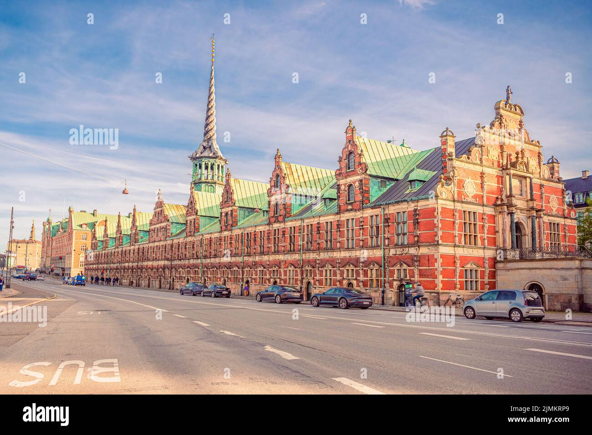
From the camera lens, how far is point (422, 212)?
37.2 meters

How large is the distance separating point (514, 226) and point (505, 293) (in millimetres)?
18898

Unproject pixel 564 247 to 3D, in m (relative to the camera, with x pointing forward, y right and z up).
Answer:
(45.84, 25.87, -2.90)

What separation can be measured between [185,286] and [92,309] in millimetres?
30471

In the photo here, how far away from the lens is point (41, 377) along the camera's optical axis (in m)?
8.80

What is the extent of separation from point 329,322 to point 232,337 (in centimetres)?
670

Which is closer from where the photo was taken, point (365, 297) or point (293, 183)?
point (365, 297)

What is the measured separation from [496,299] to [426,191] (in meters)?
15.9

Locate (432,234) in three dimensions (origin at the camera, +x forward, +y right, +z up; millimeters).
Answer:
(36188, 10375, -1282)

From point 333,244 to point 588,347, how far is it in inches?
1306

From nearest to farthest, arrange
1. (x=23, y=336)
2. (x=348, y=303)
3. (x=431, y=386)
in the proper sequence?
1. (x=431, y=386)
2. (x=23, y=336)
3. (x=348, y=303)

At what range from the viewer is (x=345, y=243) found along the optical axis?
44.7 meters

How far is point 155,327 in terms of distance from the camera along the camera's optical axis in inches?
703

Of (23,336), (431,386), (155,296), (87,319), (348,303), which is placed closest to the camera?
(431,386)

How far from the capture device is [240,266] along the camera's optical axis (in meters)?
61.6

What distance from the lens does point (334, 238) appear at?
4606 cm

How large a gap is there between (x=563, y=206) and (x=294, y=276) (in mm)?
27805

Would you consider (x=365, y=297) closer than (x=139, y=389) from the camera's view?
No

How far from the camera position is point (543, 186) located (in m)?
44.9

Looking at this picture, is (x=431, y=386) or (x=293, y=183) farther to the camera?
(x=293, y=183)

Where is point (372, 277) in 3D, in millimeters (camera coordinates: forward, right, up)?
(41188, 6644, -5165)

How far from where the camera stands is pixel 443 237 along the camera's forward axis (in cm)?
3609

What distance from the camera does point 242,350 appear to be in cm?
1214
